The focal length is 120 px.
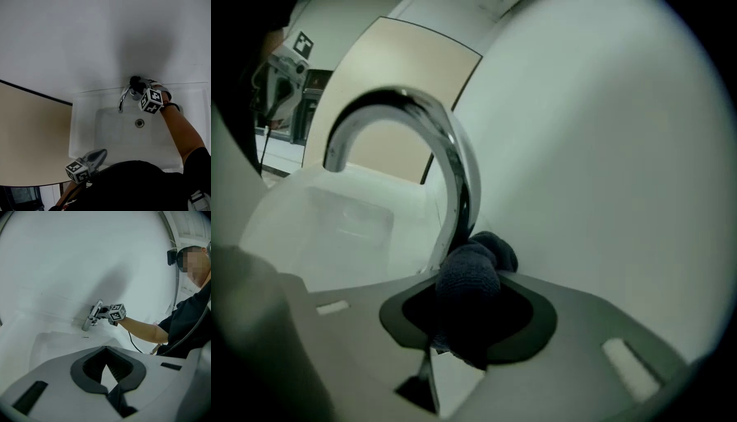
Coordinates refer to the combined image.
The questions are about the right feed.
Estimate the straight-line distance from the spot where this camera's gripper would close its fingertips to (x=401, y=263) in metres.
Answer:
0.21

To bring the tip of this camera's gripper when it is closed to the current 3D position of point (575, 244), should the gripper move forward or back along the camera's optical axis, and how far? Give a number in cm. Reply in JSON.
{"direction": "back", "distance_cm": 2.9}

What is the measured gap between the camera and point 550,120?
4.61 inches

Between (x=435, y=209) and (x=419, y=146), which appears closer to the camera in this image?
(x=435, y=209)

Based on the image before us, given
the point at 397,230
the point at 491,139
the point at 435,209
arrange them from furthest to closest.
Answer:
the point at 435,209 → the point at 397,230 → the point at 491,139

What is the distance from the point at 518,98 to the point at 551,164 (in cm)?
17.3

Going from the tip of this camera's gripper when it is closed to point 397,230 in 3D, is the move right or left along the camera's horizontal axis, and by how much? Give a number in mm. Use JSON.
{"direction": "left", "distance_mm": 194}

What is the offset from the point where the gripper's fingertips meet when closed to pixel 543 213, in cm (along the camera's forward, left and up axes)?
(0.3, -7.8, 4.8)

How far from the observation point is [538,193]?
0.391ft

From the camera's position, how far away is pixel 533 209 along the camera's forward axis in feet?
0.39

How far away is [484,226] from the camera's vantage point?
181 millimetres

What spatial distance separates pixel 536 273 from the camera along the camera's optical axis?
9.7 cm

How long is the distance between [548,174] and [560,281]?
3.94 inches

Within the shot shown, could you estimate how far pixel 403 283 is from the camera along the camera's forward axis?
6.9cm

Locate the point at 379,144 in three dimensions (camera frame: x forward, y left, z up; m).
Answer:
(0.635, 0.568, 0.406)

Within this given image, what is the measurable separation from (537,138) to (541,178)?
60 millimetres

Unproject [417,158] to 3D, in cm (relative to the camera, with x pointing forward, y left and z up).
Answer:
(76.2, 34.5, 32.8)

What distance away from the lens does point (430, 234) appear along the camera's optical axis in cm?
33.6

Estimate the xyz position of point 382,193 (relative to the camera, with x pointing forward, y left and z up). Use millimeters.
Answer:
(412, 325, 55)

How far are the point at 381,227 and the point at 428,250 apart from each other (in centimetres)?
15.1

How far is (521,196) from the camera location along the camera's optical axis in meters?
0.14

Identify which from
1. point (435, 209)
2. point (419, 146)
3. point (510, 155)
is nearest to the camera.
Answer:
point (510, 155)

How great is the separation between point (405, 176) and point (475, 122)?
63.5 cm

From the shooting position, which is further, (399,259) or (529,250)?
(399,259)

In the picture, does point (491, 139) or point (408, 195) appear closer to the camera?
point (491, 139)

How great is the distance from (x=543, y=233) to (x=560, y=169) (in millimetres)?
64

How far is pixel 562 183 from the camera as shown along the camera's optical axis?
9.8 centimetres
